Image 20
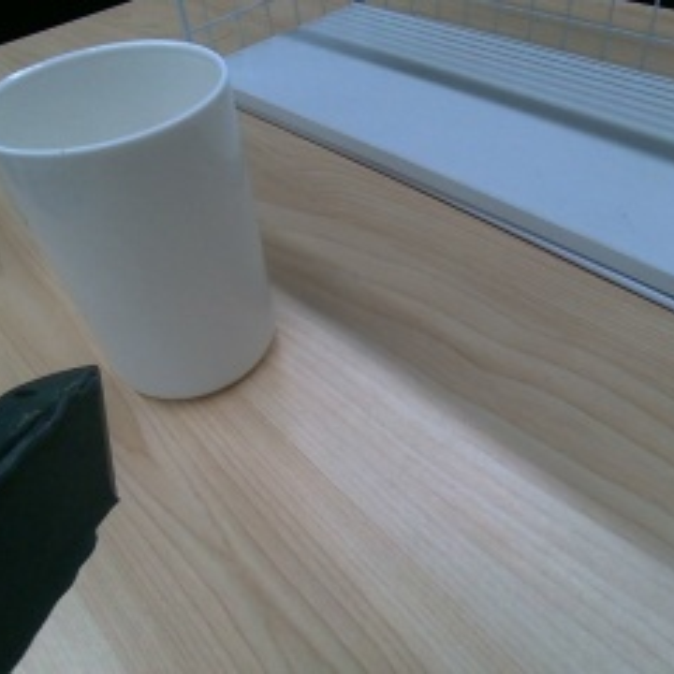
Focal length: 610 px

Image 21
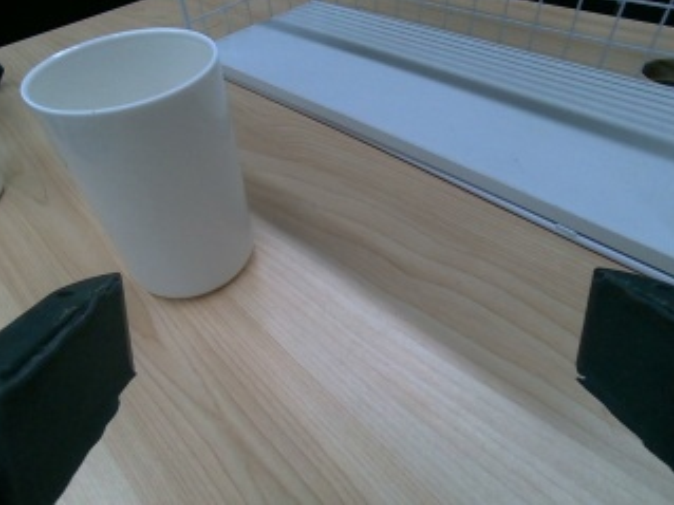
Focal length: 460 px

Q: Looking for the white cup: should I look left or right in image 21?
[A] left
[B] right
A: A
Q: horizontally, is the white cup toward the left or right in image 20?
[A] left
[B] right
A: A
